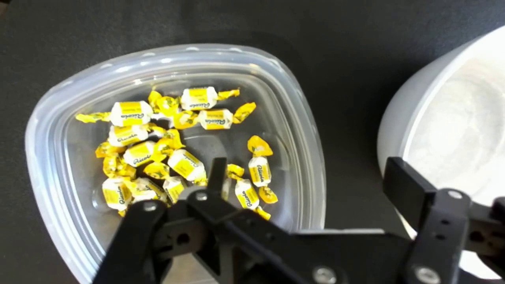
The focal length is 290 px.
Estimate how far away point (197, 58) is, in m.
0.171
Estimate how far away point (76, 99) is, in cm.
16.7
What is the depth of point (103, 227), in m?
0.213
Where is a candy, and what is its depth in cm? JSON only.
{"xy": [199, 98], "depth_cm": 20.5}
